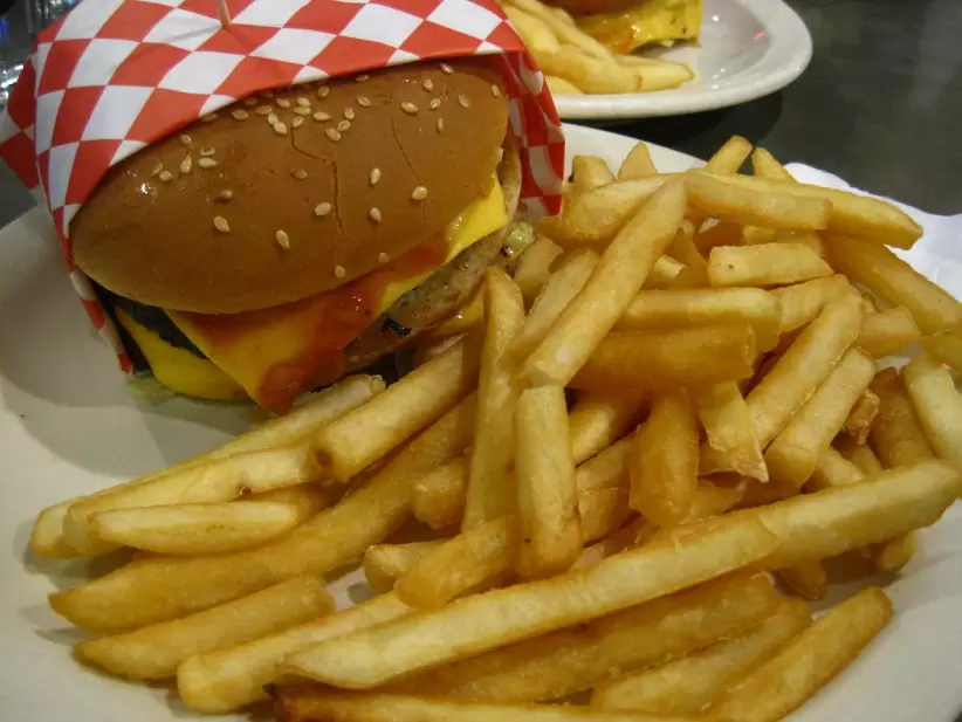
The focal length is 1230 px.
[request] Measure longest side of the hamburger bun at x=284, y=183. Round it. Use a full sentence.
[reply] Taking its longest dimension, the hamburger bun at x=284, y=183 measures about 10 centimeters.
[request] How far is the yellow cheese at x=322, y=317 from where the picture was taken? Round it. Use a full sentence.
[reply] The estimated depth of the yellow cheese at x=322, y=317 from the camera is 29 centimeters.
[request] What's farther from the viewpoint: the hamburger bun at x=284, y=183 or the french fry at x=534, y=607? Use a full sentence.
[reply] Between the hamburger bun at x=284, y=183 and the french fry at x=534, y=607, the more distant from the lens is the hamburger bun.
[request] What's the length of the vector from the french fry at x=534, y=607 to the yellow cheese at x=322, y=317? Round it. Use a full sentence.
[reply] A straight line from the french fry at x=534, y=607 to the yellow cheese at x=322, y=317 would be 10 centimeters long.
